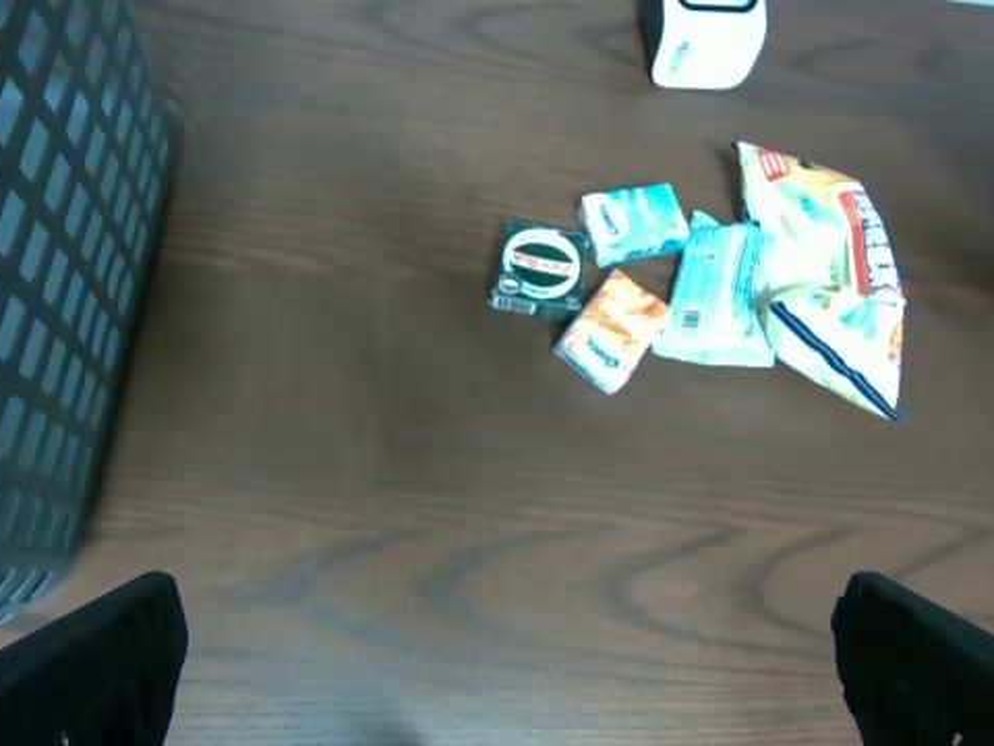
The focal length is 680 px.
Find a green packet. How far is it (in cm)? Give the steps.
Location: (543, 262)
Opposite edges: (532, 316), (551, 227)
Span in pixels = sqrt((551 - 532)^2 + (316 - 227)^2) = 91 px
Real span ≈ 6.7 cm
Distance from the camera = focal length * real span / span in pixels = 680 * 6.7 / 91 = 50.1 cm
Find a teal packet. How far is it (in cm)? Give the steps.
Location: (634, 220)
Opposite edges: (588, 232), (682, 214)
Span in pixels = sqrt((682 - 588)^2 + (232 - 214)^2) = 96 px
Real span ≈ 7.3 cm
Distance from the camera = focal length * real span / span in pixels = 680 * 7.3 / 96 = 51.7 cm
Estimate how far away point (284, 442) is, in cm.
44.0
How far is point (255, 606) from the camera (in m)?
0.41
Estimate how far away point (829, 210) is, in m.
0.47
